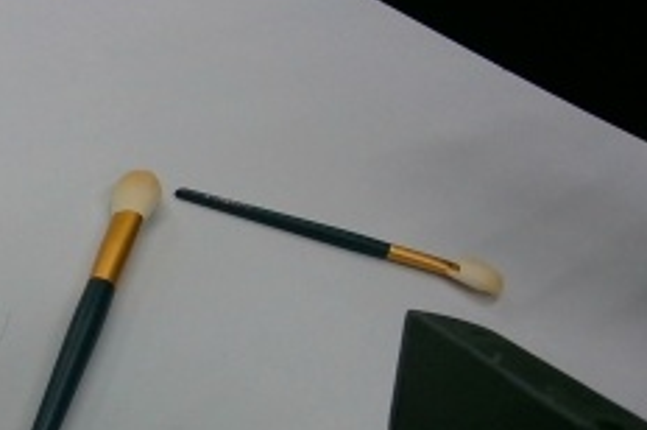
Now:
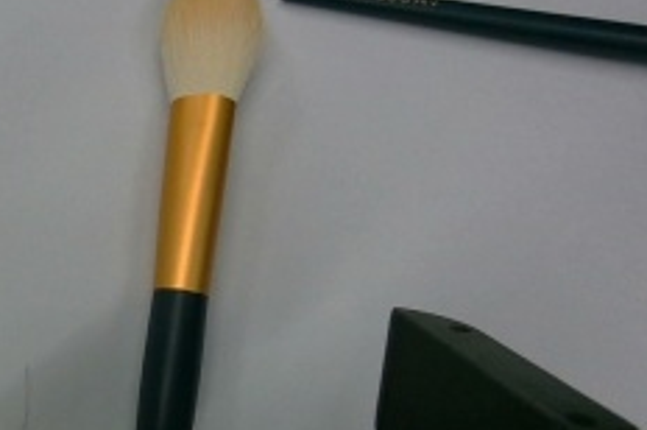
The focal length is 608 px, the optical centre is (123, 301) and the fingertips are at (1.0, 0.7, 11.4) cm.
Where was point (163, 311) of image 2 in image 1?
[91, 286]
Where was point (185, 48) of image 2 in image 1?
[122, 193]
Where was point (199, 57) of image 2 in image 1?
[129, 196]
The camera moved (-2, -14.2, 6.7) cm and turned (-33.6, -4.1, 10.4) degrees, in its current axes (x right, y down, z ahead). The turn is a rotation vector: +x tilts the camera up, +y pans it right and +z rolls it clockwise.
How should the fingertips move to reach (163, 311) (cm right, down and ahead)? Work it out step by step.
Same point in image 1: (91, 286)
Lens distortion: small
With the camera's turn undone = (91, 286) rotated by (33.6, 4.1, -10.4) degrees = (93, -118)
Disparity in y = -118 - 311 = -429 px
Pixels from centre = -118 - 301 = -419 px
Depth = (focal length × move down - pixels from centre × move ahead) / disparity = (608 × (-14.2) - (-419) × 6.7) / (-429) = (-8633.6 - (-2807.3)) / (-429) = -5826.3 / (-429) = 13.6 cm
Right of the camera = (x - centre x) × depth / focal length = (163 - 123) × 13.6 / 608 = 0.9 cm
Down from the camera = (y - centre y) × depth / focal length = (311 - 301) × 13.6 / 608 = 0.2 cm
From the fingertips = (right, down, depth) - fingertips = (0.9, 0.2, 13.6) - (1.0, 0.7, 11.4) = (-0.1, -0.5, 2.2) cm
Would the fingertips close on that exact spot? no
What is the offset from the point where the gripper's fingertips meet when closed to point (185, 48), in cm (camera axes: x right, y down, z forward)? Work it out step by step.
Same point in image 1: (122, 193)
Lens distortion: small
With the camera's turn undone = (122, 193) rotated by (33.6, 4.1, -10.4) degrees = (107, -279)
Disparity in y = -279 - 48 = -327 px
Pixels from centre = -279 - 301 = -580 px
Depth = (focal length × move down - pixels from centre × move ahead) / disparity = (608 × (-14.2) - (-580) × 6.7) / (-327) = (-8633.6 - (-3886)) / (-327) = -4747.6 / (-327) = 14.5 cm
Right of the camera = (x - centre x) × depth / focal length = (185 - 123) × 14.5 / 608 = 1.5 cm
Down from the camera = (y - centre y) × depth / focal length = (48 - 301) × 14.5 / 608 = -6.0 cm
From the fingertips = (right, down, depth) - fingertips = (1.5, -6.0, 14.5) - (1.0, 0.7, 11.4) = (0.5, -6.7, 3.1) cm
Would the fingertips close on that exact spot? no
